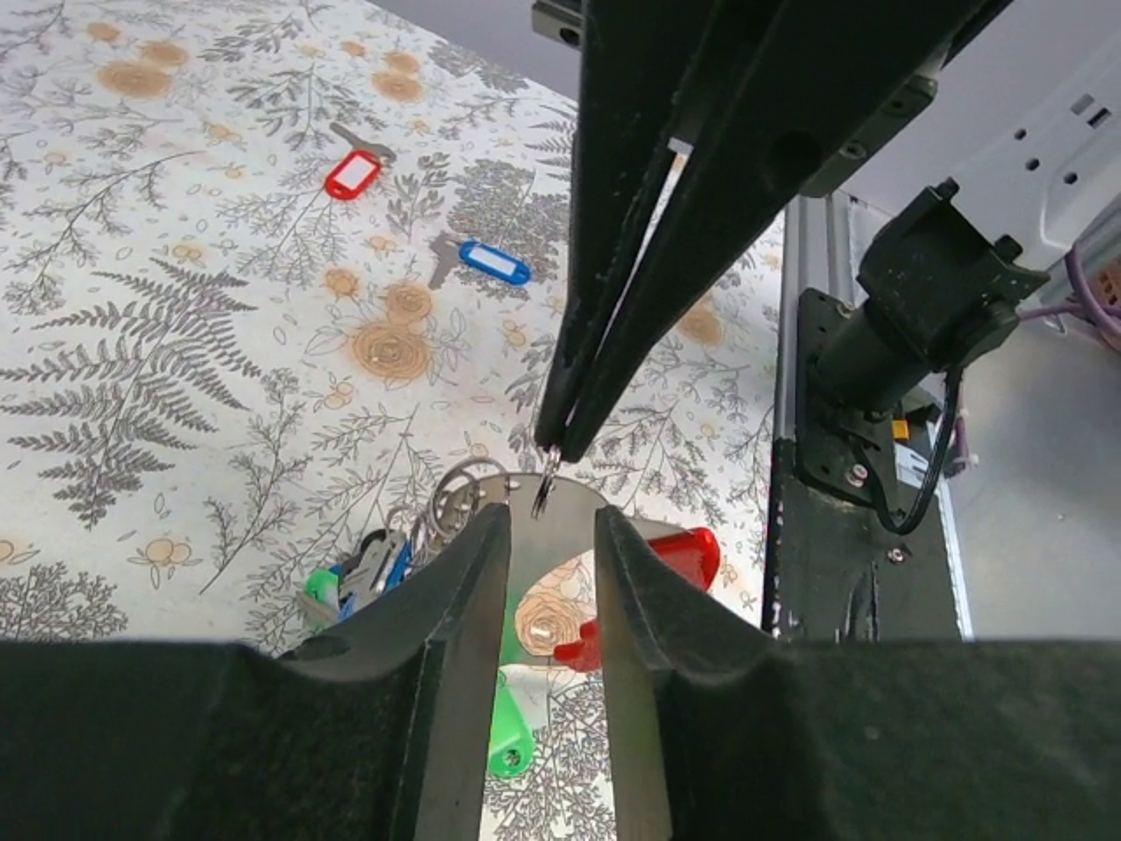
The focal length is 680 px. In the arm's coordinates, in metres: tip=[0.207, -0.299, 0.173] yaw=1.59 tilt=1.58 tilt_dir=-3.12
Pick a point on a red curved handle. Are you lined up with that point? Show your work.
Red curved handle: at (690, 552)
Going straight down, the gripper lands at: (418, 730)
Gap right in the image ≈ 0.049 m
Gap up in the image ≈ 0.013 m
Image right, in the arm's axes = (cos(yaw), sin(yaw)) = (cos(1.59), sin(1.59)) = (-0.019, 1.000)
Image up, in the arm's axes = (-sin(yaw), cos(yaw)) = (-1.000, -0.019)
Move = gap right × image right + gap up × image up = 0.049 × (-0.019, 1.000) + 0.013 × (-1.000, -0.019) = (-0.014, 0.049) m
Target = tip + move = (0.207, -0.299) + (-0.014, 0.049) = (0.193, -0.250) m
Distance to move = √((-0.014)² + 0.049²) = 0.051 m
Lined up (within 0.02 m)? 0.051 ≥ 0.02, so no
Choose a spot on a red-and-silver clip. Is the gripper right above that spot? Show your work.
Red-and-silver clip: at (359, 167)
Going straight down, the gripper lands at: (418, 730)
Gap right in the image ≈ -0.089 m
Gap up in the image ≈ 0.343 m
Image right, in the arm's axes = (cos(yaw), sin(yaw)) = (cos(1.59), sin(1.59)) = (-0.019, 1.000)
Image up, in the arm's axes = (-sin(yaw), cos(yaw)) = (-1.000, -0.019)
Move = gap right × image right + gap up × image up = -0.089 × (-0.019, 1.000) + 0.343 × (-1.000, -0.019) = (-0.341, -0.096) m
Target = tip + move = (0.207, -0.299) + (-0.341, -0.096) = (-0.134, -0.395) m
Distance to move = √((-0.341)² + (-0.096)²) = 0.354 m
Lined up (within 0.02 m)? 0.354 ≥ 0.02, so no
